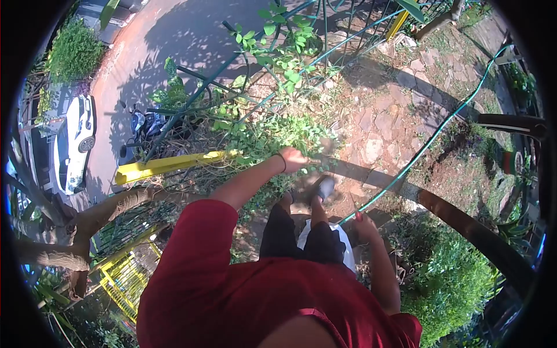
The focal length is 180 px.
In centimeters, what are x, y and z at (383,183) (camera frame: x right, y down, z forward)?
(80.1, 3.3, 123.6)

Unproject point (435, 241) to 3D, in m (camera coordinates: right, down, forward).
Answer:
(1.448, 0.590, 1.115)

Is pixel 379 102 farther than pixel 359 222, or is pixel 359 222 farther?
pixel 379 102

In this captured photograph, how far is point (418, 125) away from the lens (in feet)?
3.449

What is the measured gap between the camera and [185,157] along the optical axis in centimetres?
76.6

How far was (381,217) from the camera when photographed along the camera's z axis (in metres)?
1.271

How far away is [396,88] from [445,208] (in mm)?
943

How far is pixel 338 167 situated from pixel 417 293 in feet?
5.308

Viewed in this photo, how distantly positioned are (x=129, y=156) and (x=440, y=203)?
3.169 m

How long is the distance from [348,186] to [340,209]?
0.636 feet

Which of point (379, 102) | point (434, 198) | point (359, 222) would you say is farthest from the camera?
point (379, 102)

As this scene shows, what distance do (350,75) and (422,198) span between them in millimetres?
1042

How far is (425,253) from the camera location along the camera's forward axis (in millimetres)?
1145

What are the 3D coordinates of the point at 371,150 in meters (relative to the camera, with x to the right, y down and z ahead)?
(0.679, -0.212, 1.210)

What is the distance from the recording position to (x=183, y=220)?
26.5 centimetres

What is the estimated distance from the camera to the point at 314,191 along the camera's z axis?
4.423 ft

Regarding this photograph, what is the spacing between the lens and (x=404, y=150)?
1.122 m

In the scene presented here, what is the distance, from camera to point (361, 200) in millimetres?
1298

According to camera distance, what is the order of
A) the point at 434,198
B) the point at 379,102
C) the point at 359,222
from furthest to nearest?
the point at 379,102 > the point at 434,198 > the point at 359,222

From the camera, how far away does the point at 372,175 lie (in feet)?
4.051

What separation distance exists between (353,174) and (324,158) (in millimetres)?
260

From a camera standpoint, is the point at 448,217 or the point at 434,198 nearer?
the point at 448,217
